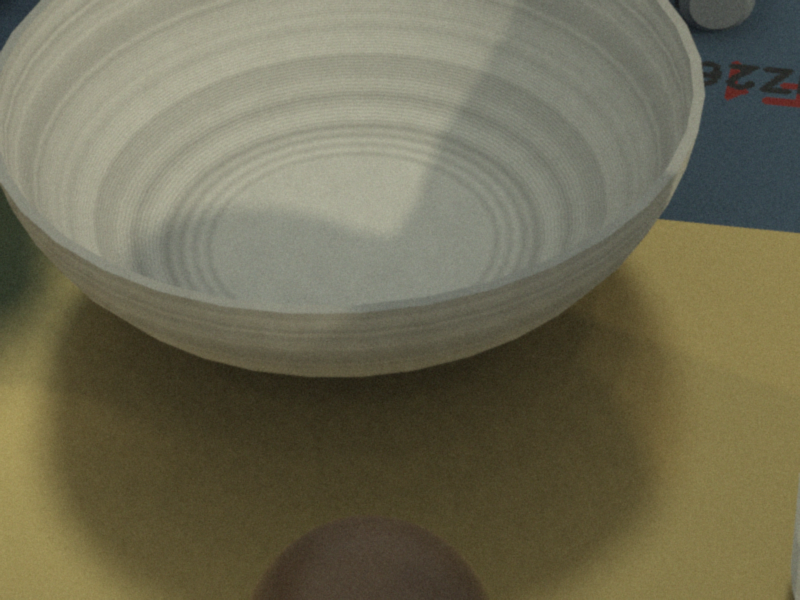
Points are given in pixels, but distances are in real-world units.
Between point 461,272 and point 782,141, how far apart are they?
11.4cm

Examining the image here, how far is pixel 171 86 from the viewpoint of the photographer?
722 mm

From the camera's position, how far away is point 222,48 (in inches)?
28.77

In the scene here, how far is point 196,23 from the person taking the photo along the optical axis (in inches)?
28.66

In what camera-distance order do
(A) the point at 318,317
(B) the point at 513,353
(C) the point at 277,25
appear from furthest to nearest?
(C) the point at 277,25, (B) the point at 513,353, (A) the point at 318,317

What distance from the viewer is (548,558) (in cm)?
60.2

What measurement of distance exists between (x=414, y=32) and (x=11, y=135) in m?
0.135

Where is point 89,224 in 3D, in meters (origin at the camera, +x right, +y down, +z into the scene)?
(-0.085, -0.021, 0.676)

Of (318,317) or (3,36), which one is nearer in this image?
(318,317)

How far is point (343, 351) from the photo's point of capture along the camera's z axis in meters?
0.598

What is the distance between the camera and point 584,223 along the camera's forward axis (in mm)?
679

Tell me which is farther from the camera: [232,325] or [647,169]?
[647,169]

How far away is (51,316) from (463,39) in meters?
0.150

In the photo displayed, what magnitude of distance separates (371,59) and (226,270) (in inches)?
3.58

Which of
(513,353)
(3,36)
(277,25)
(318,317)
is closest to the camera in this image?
(318,317)

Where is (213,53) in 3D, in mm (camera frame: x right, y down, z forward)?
(-55, -73, 730)

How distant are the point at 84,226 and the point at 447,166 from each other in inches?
4.33

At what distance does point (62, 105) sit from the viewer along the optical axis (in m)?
0.694

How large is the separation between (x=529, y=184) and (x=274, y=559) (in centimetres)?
19.7

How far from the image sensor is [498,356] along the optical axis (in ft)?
2.163

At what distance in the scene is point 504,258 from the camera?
68.3 centimetres

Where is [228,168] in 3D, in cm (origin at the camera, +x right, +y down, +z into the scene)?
(-5.0, -3.8, 71.7)

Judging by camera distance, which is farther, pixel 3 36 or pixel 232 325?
pixel 3 36
